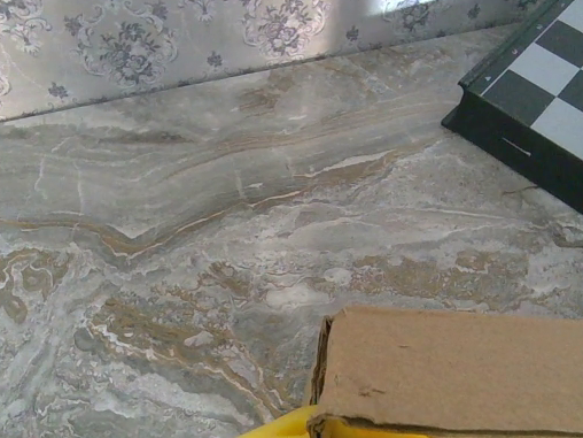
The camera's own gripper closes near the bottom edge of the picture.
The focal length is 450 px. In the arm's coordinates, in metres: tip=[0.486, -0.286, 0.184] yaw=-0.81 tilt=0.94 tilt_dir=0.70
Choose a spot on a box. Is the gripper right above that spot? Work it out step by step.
Box: pixel (567, 406)
Going straight down, the gripper lands at: (325, 433)
Error right in the picture ≈ 0.041 m
Error up in the picture ≈ 0.002 m
Picture right, in the arm's axes = (cos(yaw), sin(yaw)) = (cos(-0.81), sin(-0.81)) = (0.689, -0.724)
Picture up, in the arm's axes = (-sin(yaw), cos(yaw)) = (0.724, 0.689)
Move = error right × picture right + error up × picture up = 0.041 × (0.689, -0.724) + 0.002 × (0.724, 0.689) = (0.030, -0.028) m
Goal = tip + move = (0.486, -0.286) + (0.030, -0.028) = (0.516, -0.314) m
Distance to move = √(0.030² + (-0.028)²) = 0.041 m
Lined up (within 0.02 m)? 0.041 ≥ 0.02, so no
